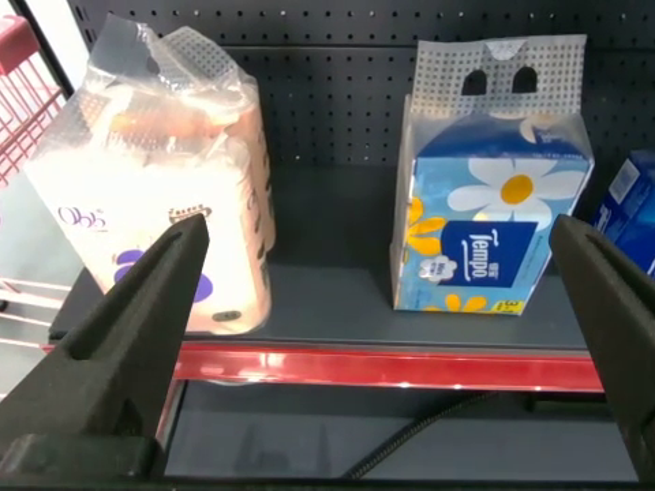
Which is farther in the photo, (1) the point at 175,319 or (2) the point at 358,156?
(2) the point at 358,156

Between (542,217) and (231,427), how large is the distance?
636 millimetres

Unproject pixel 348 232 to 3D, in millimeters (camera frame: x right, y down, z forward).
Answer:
(26, -15, 541)

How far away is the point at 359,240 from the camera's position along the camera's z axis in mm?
533

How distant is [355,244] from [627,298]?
43.9cm

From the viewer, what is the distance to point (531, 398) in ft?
2.552

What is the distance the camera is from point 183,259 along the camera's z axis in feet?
0.360

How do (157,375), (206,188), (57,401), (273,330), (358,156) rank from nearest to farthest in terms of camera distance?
(57,401) < (157,375) < (206,188) < (273,330) < (358,156)

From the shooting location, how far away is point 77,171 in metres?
0.322

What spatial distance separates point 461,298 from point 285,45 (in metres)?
0.345

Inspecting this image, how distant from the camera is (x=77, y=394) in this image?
0.230 ft

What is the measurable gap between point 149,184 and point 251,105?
0.429 feet

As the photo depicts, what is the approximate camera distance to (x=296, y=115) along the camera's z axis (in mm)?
583

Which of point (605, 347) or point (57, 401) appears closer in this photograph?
point (57, 401)

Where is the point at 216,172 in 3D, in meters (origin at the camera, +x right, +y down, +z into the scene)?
(-0.081, -0.053, 0.331)

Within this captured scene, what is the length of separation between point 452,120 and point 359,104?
0.244 meters

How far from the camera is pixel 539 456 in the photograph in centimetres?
71.4

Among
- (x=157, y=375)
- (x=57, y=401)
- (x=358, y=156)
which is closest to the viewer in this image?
(x=57, y=401)

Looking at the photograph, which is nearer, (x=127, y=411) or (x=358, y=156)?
(x=127, y=411)

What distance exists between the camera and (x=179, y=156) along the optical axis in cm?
34.2

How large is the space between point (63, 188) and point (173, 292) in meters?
0.272

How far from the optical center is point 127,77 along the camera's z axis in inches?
16.23

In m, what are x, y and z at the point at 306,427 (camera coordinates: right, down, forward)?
(-0.036, 0.313, 0.770)
